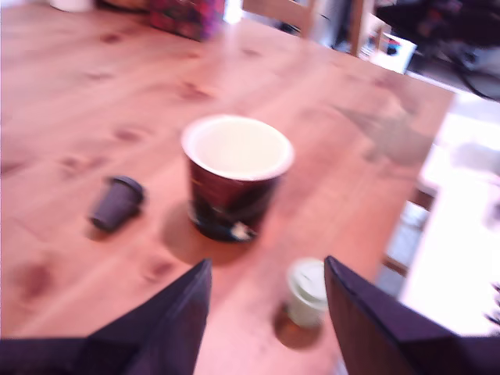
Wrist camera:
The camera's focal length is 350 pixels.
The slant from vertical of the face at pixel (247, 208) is 5 degrees.
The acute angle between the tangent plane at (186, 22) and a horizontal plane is 87 degrees.
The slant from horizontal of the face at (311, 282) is 5 degrees.
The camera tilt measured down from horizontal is 41 degrees.
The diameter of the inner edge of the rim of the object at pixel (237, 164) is 3.0 inches.
